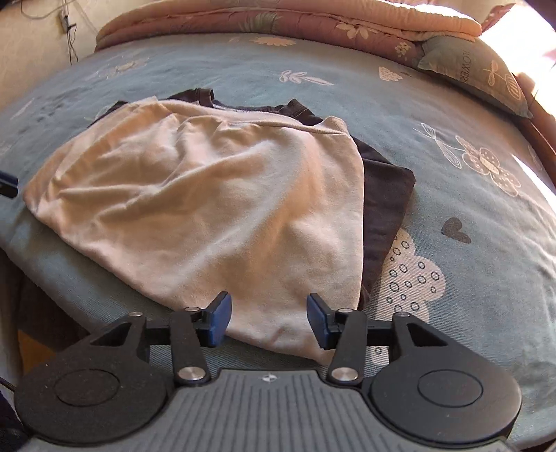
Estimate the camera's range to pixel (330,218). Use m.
I'd say 0.224 metres.

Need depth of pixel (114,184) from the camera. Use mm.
Approximately 250 millimetres.

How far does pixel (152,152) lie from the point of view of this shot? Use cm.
Approximately 25.9 centimetres.

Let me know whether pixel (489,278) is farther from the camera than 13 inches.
No.

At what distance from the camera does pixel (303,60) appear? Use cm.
It's 53.5 centimetres away.

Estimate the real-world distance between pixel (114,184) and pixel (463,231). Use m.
My estimate is 0.396 metres.

